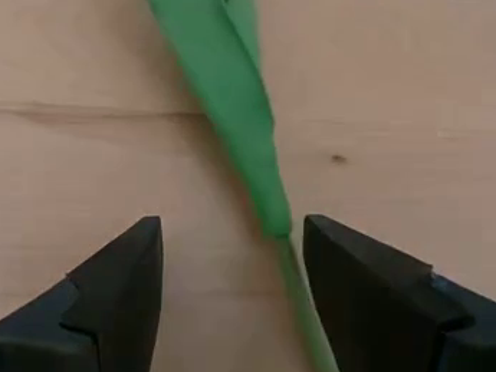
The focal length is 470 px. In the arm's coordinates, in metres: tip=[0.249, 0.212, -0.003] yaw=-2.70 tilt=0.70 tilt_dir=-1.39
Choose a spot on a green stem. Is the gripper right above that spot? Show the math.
Green stem: at (298, 313)
Going straight down, the gripper lands at: (216, 247)
Gap right in the image: about 0.022 m
Gap up in the image: about -0.017 m
Image right, in the arm's axes = (cos(yaw), sin(yaw)) = (cos(-2.70), sin(-2.70)) = (-0.904, -0.427)
Image up, in the arm's axes = (-sin(yaw), cos(yaw)) = (0.427, -0.904)
Move = gap right * image right + gap up * image up = 0.022 * (-0.904, -0.427) + (-0.017) * (0.427, -0.904) = (-0.027, 0.006) m
Goal = tip + move = (0.249, 0.212) + (-0.027, 0.006) = (0.222, 0.218) m
Distance to move = sqrt((-0.027)^2 + 0.006^2) = 0.028 m
Lined up (within 0.02 m)? 0.028 >= 0.02, so no
